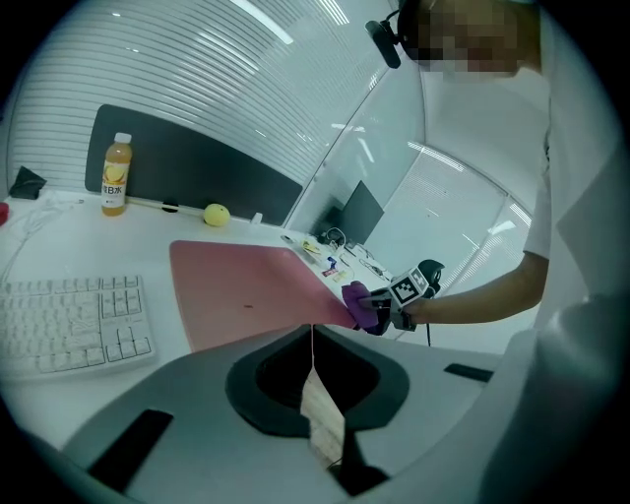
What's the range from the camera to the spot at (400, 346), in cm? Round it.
7

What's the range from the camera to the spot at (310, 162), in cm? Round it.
66

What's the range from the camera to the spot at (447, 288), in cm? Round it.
126

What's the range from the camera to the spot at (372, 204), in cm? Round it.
101

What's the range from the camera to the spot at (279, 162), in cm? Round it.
56

